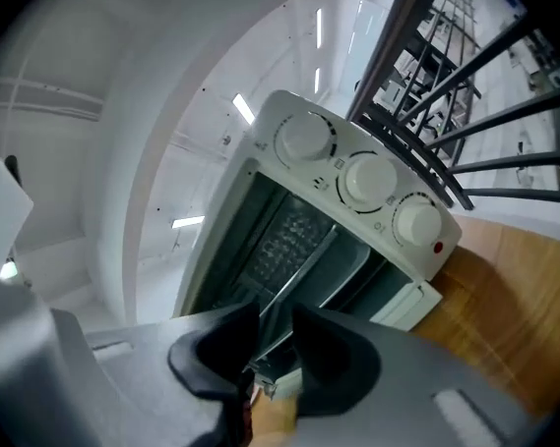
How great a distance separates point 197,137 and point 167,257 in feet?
9.657

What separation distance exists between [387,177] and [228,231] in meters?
0.161

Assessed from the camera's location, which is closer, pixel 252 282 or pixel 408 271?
pixel 408 271

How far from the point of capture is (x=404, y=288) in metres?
0.135

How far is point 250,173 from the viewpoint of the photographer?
138 millimetres

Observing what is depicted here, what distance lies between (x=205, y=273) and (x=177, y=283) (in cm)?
372.2

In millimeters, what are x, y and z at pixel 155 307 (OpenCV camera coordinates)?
(-2387, 1565, 2060)

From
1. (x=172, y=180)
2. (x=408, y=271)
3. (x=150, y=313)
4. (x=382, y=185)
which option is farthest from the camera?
(x=172, y=180)

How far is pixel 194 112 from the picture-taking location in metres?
2.126

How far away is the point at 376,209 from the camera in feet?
0.379

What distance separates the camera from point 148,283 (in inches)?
91.93

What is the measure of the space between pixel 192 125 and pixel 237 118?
1297 millimetres

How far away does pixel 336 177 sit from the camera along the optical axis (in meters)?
0.118

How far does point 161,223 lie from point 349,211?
3810mm

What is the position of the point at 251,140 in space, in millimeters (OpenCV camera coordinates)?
(-26, -75, 125)

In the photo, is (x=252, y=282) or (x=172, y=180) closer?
(x=252, y=282)

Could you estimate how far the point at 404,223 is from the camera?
0.358 ft

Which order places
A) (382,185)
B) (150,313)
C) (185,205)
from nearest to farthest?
(382,185) < (150,313) < (185,205)

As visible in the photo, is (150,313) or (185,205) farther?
(185,205)

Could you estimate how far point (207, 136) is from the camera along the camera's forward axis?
2741 mm

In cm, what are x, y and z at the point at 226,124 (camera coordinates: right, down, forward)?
(-121.3, -231.3, 298.9)

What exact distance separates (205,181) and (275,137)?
4033mm

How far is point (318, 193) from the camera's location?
0.407ft
